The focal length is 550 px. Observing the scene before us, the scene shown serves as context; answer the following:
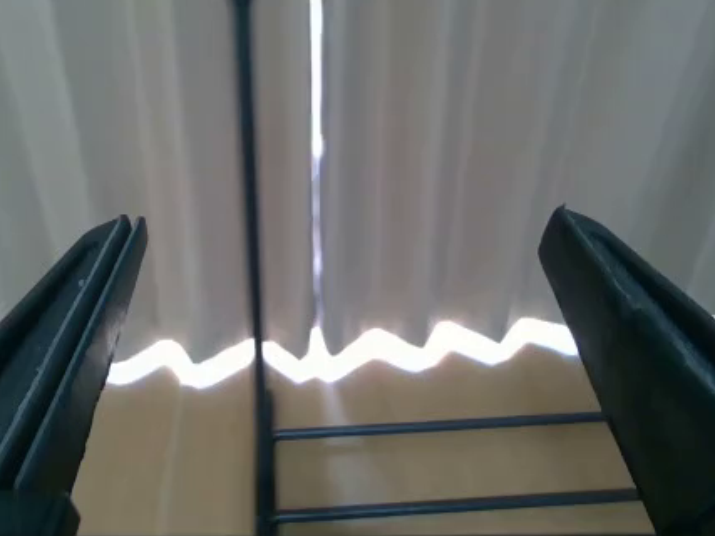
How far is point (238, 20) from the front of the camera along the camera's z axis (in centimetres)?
55.9

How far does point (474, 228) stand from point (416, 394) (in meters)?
0.355

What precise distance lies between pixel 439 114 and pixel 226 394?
68.4 cm

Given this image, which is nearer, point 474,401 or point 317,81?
point 317,81

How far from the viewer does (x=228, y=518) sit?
0.890 m

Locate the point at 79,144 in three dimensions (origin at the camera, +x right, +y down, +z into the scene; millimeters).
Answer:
(-471, -209, 875)

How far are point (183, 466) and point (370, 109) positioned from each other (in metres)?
0.715

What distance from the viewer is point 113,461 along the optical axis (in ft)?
3.155

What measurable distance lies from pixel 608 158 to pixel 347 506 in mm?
775

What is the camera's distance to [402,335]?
3.936ft

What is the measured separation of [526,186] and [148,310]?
0.790 metres

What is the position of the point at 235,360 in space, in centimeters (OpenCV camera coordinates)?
(-26.8, 20.2, 117.8)

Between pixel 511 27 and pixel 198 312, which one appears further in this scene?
pixel 198 312

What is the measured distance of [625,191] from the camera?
107.9 centimetres

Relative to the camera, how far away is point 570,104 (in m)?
0.973

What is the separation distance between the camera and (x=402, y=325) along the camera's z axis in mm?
1188

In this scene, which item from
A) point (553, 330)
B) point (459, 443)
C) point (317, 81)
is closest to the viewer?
point (317, 81)

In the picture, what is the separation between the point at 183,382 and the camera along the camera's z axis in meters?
1.126

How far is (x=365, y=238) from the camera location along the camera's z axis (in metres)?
1.069

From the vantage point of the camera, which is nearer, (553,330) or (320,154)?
(320,154)

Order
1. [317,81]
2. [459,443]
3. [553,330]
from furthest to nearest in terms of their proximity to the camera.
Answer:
[553,330], [459,443], [317,81]

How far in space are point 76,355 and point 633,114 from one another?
1.062 metres

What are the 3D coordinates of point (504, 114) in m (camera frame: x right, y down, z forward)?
(0.252, -0.266, 0.964)
